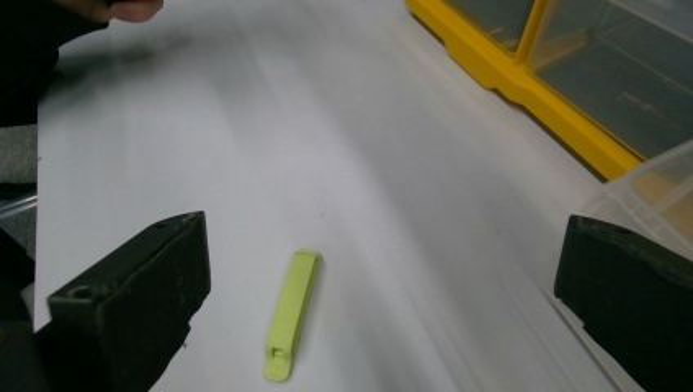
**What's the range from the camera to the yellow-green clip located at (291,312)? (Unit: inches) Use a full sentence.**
The yellow-green clip located at (291,312) sits 7.2 inches from the camera.

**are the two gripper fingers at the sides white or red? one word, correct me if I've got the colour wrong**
Black

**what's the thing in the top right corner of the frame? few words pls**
yellow-framed organizer with clear compartments

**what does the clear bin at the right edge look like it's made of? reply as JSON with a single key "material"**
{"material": "plastic"}

